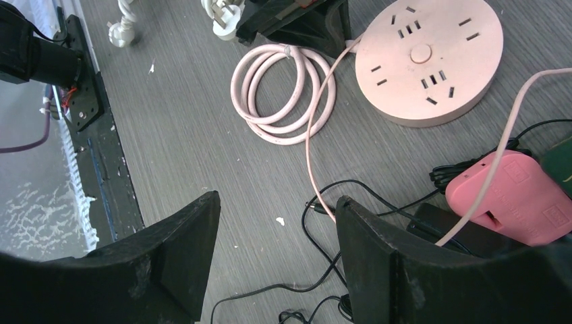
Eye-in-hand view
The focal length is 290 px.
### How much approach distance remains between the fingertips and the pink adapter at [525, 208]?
0.6 in

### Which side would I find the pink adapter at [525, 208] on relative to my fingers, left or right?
right

